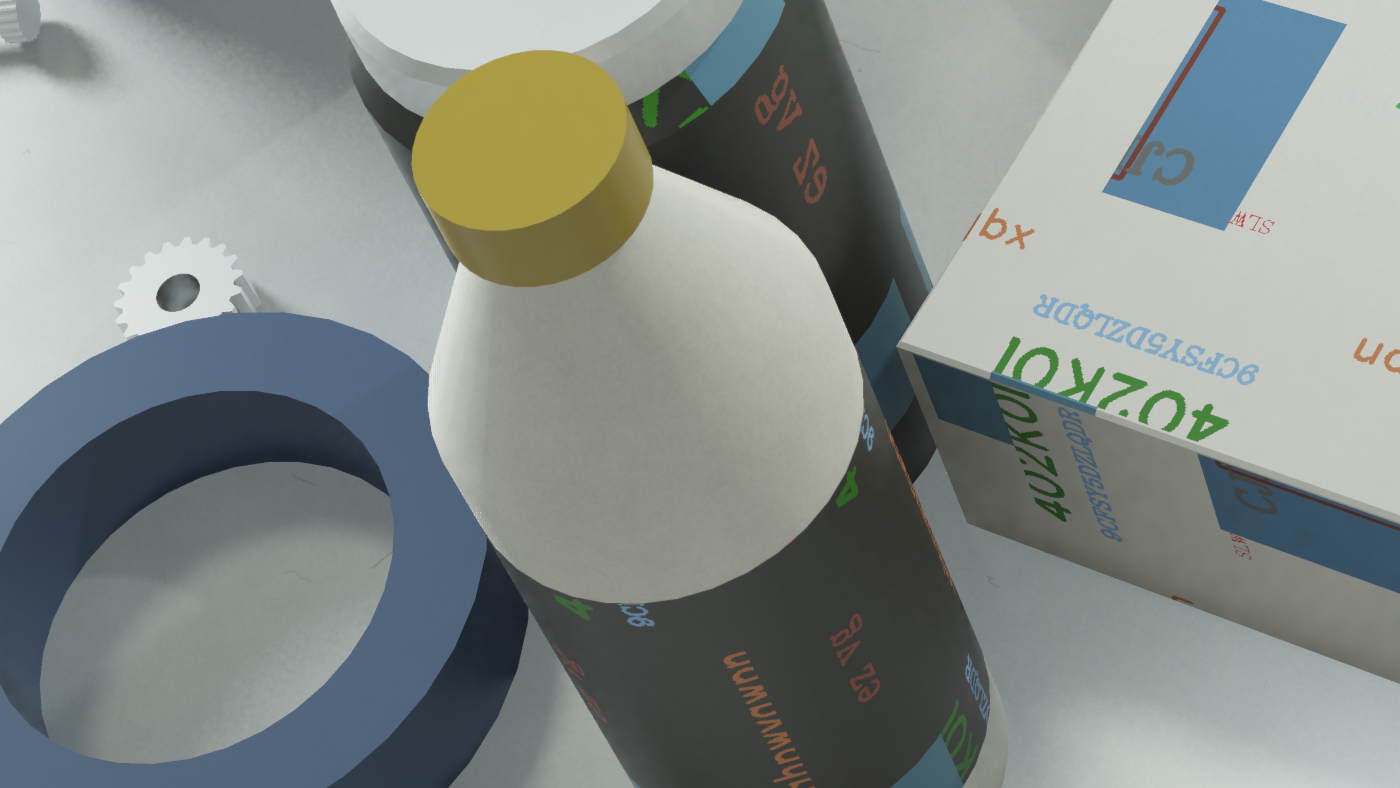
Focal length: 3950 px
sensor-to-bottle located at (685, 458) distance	545 mm
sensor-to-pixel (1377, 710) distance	641 mm
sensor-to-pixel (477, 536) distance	678 mm
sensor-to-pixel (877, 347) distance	654 mm
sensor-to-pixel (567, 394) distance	540 mm
